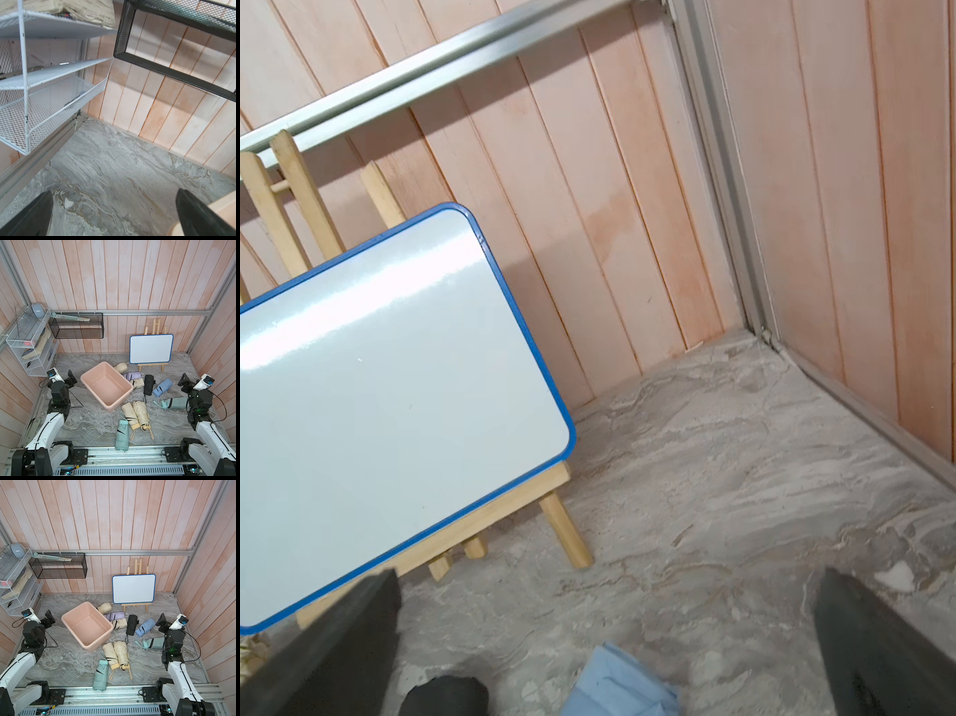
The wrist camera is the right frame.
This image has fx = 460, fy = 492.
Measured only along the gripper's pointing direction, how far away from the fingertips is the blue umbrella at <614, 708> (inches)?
3.0 in
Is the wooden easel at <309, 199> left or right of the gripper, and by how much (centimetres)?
left 23.6 cm
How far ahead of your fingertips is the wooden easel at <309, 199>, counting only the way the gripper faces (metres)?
0.294 m
